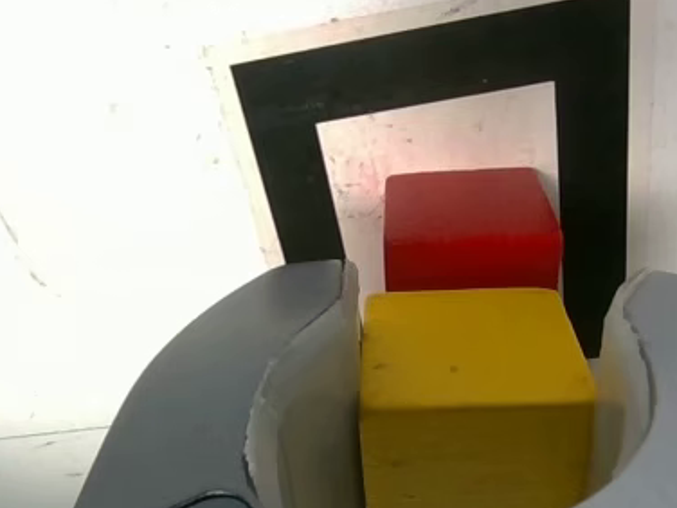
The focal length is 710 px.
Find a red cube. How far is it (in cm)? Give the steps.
Position in the image: (461, 229)
Edge pixels: (384, 230), (558, 228)
Size in the image = √((558 − 384)² + (230 − 228)²) = 174 px
True size ≈ 4.0 cm
Distance = focal length × true size ÷ size in the image = 710 × 4.0 ÷ 174 = 16.3 cm
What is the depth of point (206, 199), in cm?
19.7
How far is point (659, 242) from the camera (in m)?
0.20
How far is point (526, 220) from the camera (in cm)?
16.2
